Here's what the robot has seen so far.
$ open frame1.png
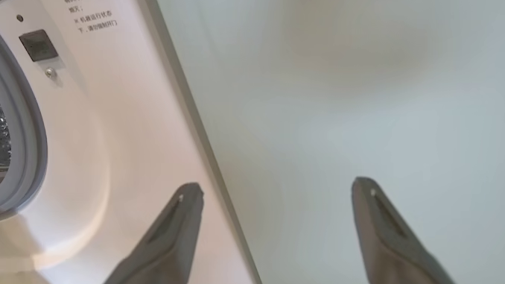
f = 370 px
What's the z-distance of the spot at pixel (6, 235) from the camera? The camera is 45.3 centimeters from the spot at pixel (6, 235).
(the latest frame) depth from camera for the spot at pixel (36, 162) Roughly 37.1 centimeters.
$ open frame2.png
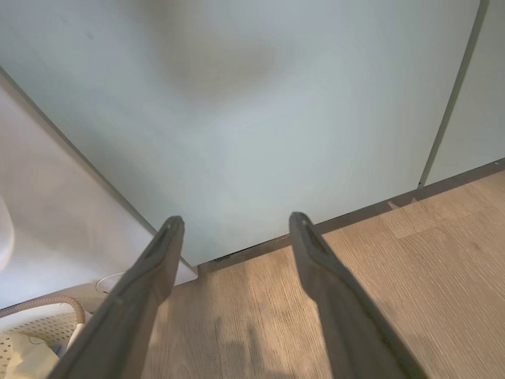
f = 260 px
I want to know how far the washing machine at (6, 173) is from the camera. The depth is 23.6 centimeters.
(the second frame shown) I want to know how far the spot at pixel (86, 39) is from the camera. Roughly 18.1 centimeters from the viewpoint.
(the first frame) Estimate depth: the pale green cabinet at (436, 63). I'd estimate 25.0 centimeters.
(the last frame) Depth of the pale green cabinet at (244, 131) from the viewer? About 28.1 centimeters.
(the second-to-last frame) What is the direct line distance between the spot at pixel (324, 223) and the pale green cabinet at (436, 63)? Just about 18.2 centimeters.
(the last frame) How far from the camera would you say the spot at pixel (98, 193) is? 28.7 centimeters.
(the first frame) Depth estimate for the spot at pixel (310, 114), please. The spot at pixel (310, 114) sits about 28.5 centimeters away.
